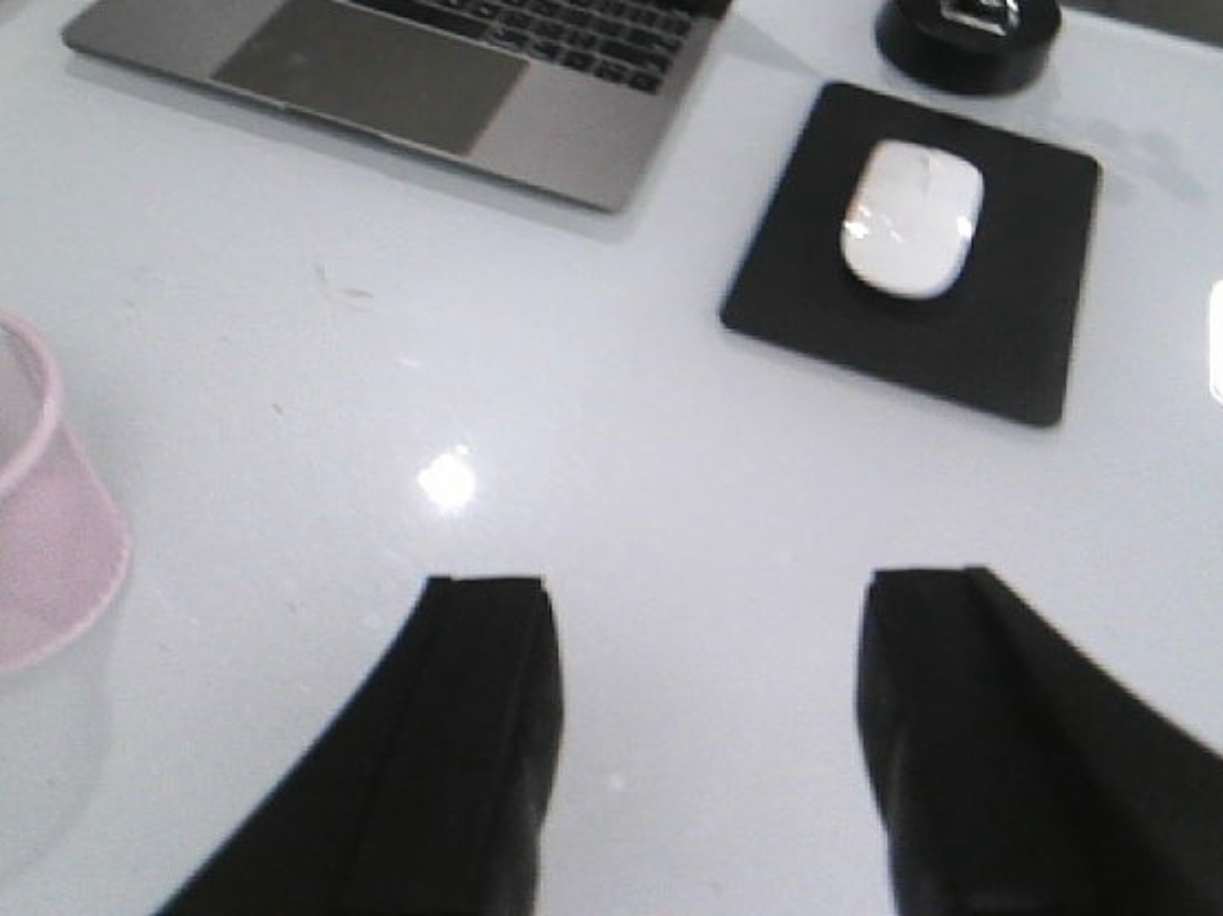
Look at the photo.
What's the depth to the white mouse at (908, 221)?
Close to 52.6 cm.

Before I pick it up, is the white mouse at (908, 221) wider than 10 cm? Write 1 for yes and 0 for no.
0

